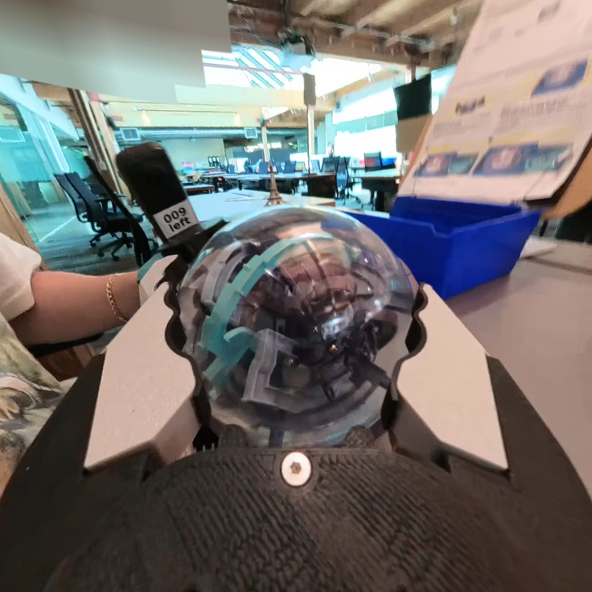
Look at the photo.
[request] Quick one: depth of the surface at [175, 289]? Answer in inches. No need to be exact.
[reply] 8 inches
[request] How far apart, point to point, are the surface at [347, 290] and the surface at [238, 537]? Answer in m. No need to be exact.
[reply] 0.10 meters
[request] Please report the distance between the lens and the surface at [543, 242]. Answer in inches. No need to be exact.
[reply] 21 inches
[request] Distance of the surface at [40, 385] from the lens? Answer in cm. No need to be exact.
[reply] 19 centimeters
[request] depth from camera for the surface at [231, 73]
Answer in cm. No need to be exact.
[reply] 498 centimeters
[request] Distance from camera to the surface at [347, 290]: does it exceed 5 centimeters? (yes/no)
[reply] Yes
